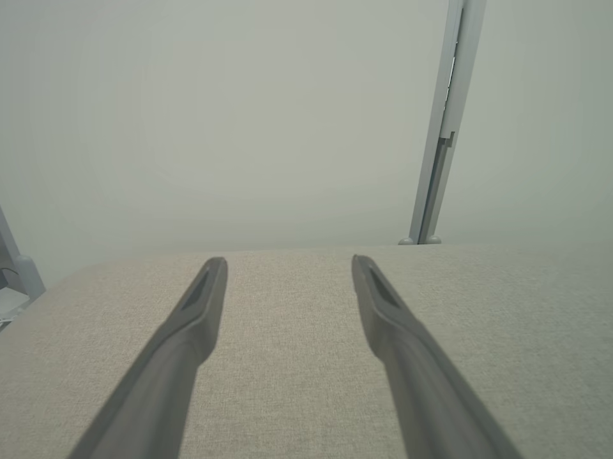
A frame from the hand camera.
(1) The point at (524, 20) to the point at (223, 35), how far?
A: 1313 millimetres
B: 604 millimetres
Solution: B: 604 millimetres
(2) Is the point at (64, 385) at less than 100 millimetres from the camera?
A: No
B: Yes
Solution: A: No
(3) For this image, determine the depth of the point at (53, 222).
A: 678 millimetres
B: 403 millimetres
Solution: A: 678 millimetres
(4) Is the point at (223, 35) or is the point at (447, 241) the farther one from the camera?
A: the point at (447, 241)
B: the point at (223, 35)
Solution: A: the point at (447, 241)
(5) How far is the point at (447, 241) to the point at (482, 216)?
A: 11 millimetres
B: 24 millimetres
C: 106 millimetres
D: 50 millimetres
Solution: C: 106 millimetres
